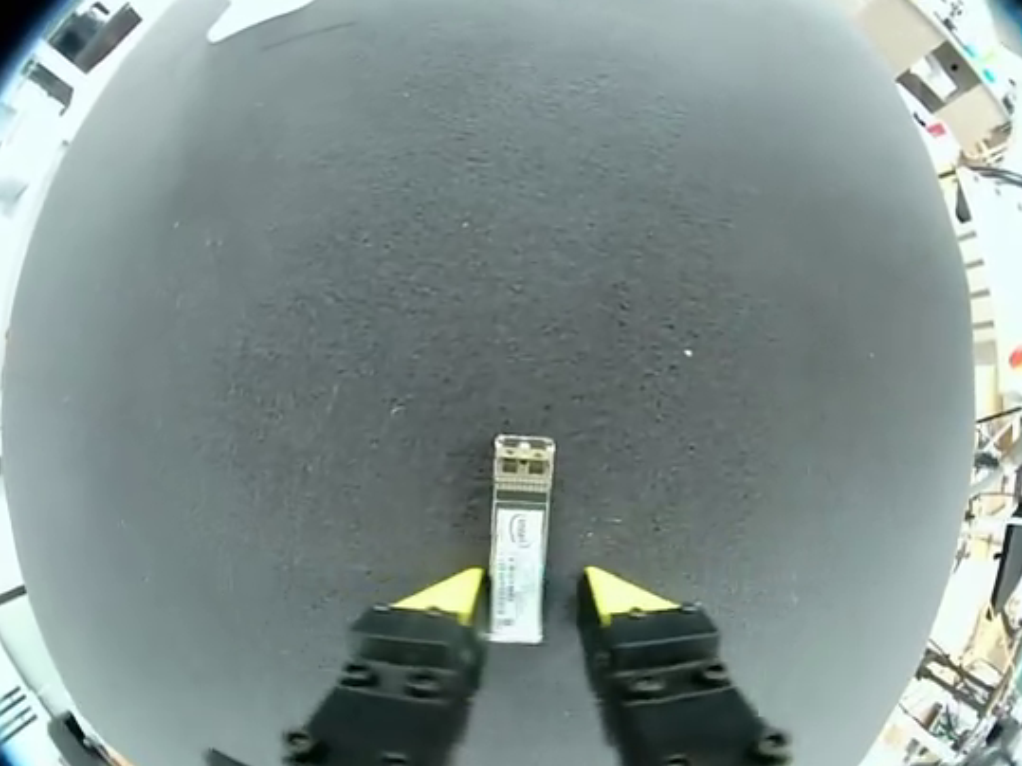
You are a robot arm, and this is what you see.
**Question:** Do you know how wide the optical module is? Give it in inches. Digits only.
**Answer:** 0.5

